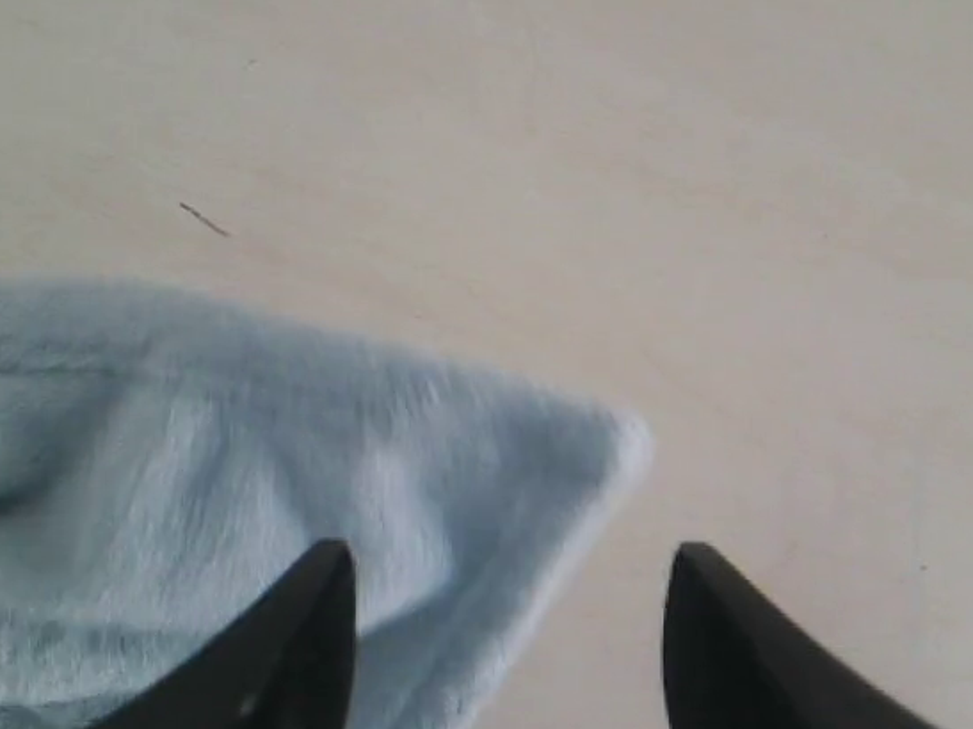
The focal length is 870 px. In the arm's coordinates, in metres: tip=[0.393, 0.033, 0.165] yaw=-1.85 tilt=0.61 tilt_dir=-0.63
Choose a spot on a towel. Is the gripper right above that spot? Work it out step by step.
Towel: at (159, 440)
Spot straight below the gripper: (384, 576)
Offset right in the image ≈ -0.071 m
Offset up in the image ≈ 0.040 m
Image right, in the arm's axes = (cos(yaw), sin(yaw)) = (cos(-1.85), sin(-1.85)) = (-0.276, -0.961)
Image up, in the arm's axes = (-sin(yaw), cos(yaw)) = (0.961, -0.276)
Move = offset right · image right + offset up · image up = -0.071 · (-0.276, -0.961) + 0.040 · (0.961, -0.276) = (0.058, 0.057) m
Goal = tip + move = (0.393, 0.033) + (0.058, 0.057) = (0.451, 0.090) m
Length of the move = √(0.058² + 0.057²) = 0.081 m
Lined up (within 0.02 m)? 0.081 ≥ 0.02, so no
